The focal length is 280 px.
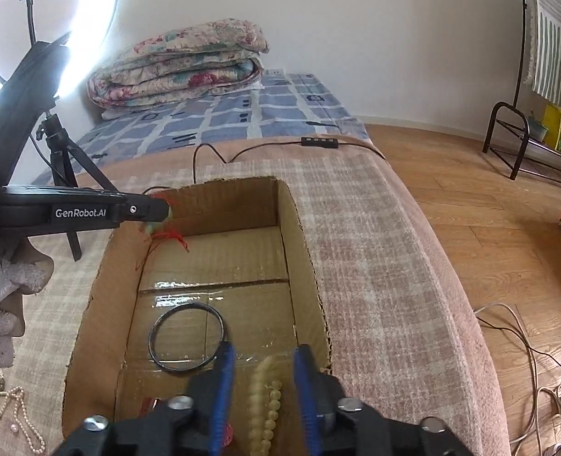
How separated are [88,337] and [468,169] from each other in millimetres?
1576

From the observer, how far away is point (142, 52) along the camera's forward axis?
84.5 cm

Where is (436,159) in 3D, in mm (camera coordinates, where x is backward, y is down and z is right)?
(-1258, -375, 788)

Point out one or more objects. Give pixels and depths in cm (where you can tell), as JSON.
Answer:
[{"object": "pale bead bracelet", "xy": [264, 411]}, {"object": "cardboard box", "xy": [302, 252], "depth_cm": 22.1}]

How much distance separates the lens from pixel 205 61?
93.2 cm

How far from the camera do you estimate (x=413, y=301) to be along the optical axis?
23.7 centimetres

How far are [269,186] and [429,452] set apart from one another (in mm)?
273

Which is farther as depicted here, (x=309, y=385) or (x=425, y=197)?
(x=425, y=197)

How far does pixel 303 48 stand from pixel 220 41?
0.657 meters

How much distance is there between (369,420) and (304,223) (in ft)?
0.942

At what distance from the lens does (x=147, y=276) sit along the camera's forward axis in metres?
0.271

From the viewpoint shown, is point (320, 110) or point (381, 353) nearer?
point (381, 353)

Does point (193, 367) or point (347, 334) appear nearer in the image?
point (193, 367)

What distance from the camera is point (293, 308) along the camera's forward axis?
0.780ft

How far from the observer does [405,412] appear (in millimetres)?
164

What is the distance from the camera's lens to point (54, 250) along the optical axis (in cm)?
33.6

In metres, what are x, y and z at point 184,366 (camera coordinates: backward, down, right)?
(-0.196, 0.109, -0.077)

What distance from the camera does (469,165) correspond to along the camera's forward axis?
123.6cm
